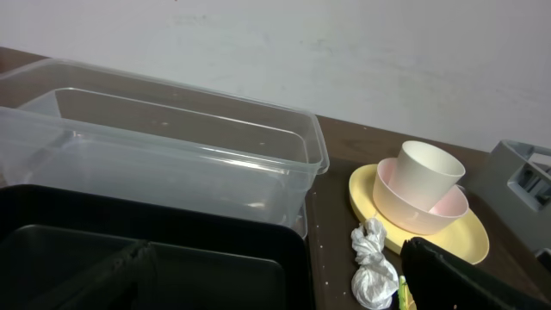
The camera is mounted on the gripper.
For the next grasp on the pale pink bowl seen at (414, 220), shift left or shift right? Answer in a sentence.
I'd say right.
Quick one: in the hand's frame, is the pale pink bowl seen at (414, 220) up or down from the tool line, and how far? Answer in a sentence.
Go 14.4cm down.
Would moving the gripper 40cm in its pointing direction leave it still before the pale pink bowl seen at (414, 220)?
No.
